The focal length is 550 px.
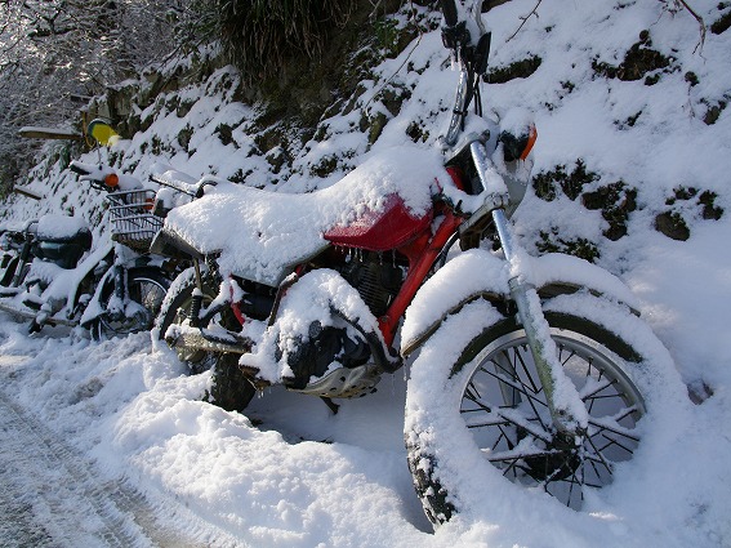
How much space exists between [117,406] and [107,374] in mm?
519

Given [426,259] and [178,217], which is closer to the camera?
[426,259]

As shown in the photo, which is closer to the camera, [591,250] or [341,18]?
[591,250]

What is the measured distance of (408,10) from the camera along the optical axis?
4738 mm

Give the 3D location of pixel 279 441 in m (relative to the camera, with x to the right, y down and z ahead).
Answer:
(-0.37, 0.73, 2.38)

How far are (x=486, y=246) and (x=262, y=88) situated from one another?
359 cm

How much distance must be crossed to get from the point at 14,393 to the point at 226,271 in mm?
1983

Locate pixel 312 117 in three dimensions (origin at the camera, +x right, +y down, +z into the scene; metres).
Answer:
(-0.49, -1.44, 5.05)

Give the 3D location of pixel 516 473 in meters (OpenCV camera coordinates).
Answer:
(0.55, 0.73, 2.00)

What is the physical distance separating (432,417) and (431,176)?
968mm

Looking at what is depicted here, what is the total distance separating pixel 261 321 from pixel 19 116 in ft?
39.8

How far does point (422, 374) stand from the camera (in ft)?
5.92

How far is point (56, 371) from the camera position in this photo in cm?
387

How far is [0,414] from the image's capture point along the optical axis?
3.23m

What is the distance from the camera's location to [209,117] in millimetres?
6362

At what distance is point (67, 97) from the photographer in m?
10.2

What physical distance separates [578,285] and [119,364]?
2923mm

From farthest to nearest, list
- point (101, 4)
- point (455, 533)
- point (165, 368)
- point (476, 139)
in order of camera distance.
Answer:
1. point (101, 4)
2. point (165, 368)
3. point (476, 139)
4. point (455, 533)

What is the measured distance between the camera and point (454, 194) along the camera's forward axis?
211 cm

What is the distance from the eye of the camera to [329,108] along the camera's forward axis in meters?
4.90

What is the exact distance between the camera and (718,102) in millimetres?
2666

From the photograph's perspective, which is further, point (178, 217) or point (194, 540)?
point (178, 217)

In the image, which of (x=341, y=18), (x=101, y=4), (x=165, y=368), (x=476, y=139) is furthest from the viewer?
(x=101, y=4)
